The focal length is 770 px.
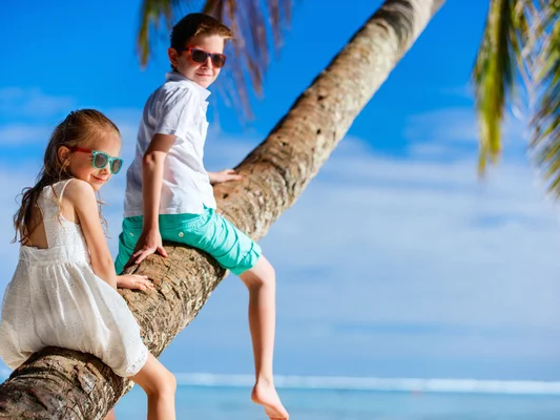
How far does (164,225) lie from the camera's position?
10.9 ft

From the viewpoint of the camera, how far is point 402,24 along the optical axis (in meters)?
5.86

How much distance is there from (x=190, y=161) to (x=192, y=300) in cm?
61

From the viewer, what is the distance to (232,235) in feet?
11.4

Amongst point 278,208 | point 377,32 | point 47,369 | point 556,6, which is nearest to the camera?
point 47,369

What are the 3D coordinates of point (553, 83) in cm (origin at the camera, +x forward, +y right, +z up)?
(783, 277, 128)

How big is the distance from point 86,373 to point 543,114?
21.4 ft

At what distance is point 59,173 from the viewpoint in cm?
264

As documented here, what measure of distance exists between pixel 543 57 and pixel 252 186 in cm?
464

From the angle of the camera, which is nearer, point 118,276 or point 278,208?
point 118,276

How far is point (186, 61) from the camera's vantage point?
348 centimetres

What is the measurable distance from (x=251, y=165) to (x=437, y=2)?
2871 mm

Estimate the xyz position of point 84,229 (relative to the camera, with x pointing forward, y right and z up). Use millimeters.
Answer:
(2576, -650, -65)

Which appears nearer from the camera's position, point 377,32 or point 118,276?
point 118,276

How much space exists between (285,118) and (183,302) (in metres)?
1.96

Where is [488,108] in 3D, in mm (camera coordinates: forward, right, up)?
(7872, 2119, 1033)

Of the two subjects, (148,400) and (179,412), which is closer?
(148,400)

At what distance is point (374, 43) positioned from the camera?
217 inches

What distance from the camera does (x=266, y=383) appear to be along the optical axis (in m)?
3.46

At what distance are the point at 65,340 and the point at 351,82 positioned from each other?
3.16 metres

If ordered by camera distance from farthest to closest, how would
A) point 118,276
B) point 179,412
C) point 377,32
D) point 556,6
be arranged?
point 179,412
point 556,6
point 377,32
point 118,276

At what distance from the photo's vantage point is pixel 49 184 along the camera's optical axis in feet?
8.61

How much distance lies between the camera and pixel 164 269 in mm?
3197
